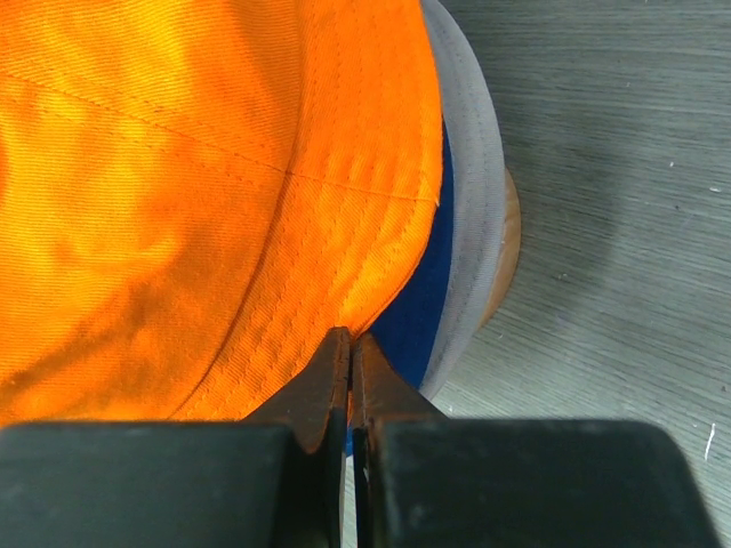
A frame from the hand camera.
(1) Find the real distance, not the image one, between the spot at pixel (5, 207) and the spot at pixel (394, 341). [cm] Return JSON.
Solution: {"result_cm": 13.3}
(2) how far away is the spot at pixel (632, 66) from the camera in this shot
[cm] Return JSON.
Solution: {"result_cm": 24.3}
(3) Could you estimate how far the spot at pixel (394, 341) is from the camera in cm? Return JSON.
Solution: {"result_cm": 15.8}
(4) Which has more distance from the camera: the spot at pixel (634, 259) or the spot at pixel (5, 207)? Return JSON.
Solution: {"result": "spot at pixel (634, 259)"}
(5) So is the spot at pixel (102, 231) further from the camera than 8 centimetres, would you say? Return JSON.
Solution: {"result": true}
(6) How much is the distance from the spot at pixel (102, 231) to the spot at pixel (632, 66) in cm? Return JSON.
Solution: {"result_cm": 24.9}
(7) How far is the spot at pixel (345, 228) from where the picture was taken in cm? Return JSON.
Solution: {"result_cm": 15.7}
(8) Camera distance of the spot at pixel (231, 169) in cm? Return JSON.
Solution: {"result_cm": 17.2}
